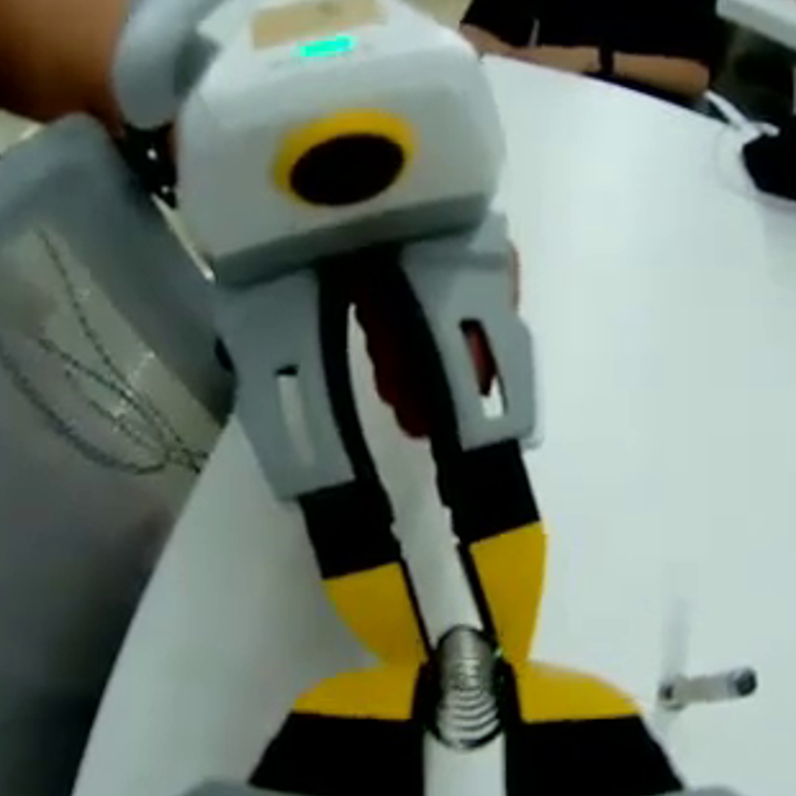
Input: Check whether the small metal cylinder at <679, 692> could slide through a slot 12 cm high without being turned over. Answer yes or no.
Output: yes
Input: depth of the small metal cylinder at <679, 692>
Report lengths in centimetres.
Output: 19.2 cm
